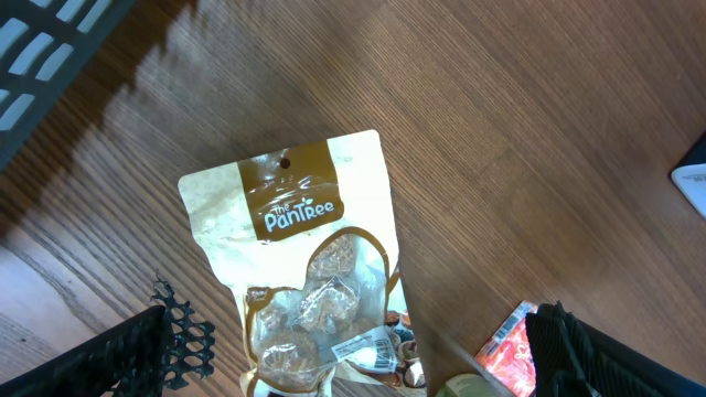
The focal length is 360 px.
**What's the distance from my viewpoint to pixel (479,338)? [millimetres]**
337 millimetres.

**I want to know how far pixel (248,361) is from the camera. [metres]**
0.295 metres.

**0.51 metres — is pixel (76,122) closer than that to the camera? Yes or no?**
Yes.

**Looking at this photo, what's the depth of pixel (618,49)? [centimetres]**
33.8 centimetres.

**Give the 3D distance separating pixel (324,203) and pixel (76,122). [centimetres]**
18.7 centimetres.

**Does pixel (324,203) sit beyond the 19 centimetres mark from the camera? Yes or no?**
Yes.

